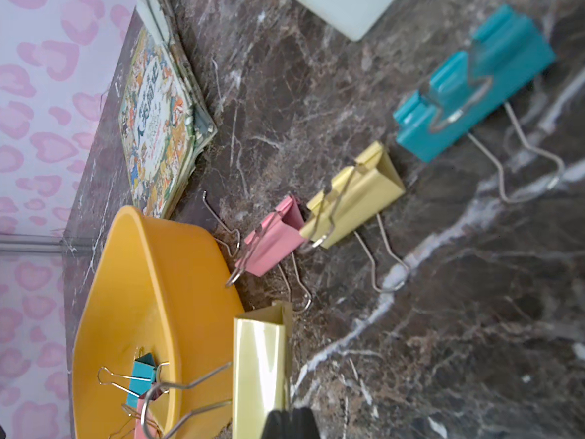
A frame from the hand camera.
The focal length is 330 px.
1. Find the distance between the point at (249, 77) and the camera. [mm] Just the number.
252
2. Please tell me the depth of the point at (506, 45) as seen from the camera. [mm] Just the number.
111
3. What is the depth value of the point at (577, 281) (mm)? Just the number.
108
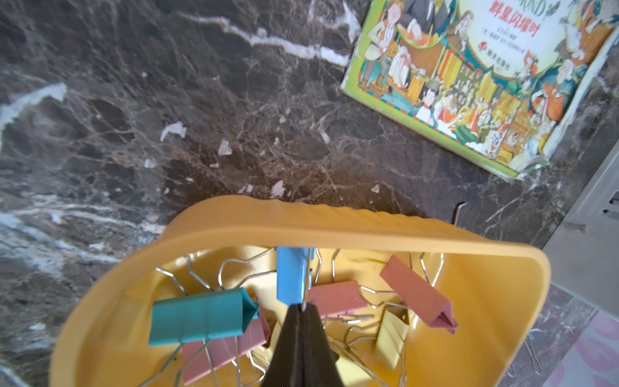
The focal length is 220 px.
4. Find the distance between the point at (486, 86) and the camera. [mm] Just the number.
146
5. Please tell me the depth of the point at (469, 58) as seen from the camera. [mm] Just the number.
138
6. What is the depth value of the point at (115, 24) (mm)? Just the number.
89
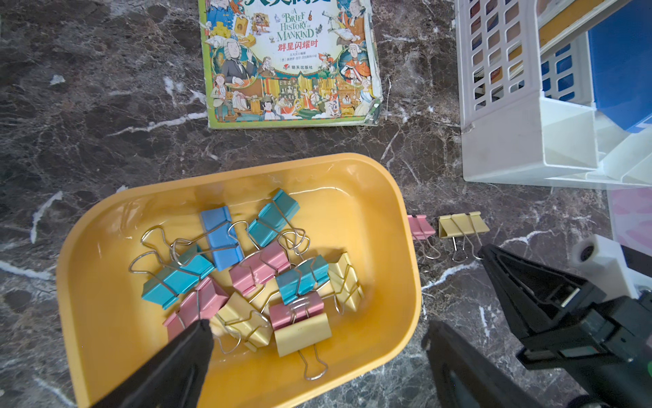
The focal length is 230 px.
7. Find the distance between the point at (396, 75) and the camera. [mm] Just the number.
284
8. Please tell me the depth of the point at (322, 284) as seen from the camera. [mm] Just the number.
235
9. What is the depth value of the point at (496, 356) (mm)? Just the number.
296
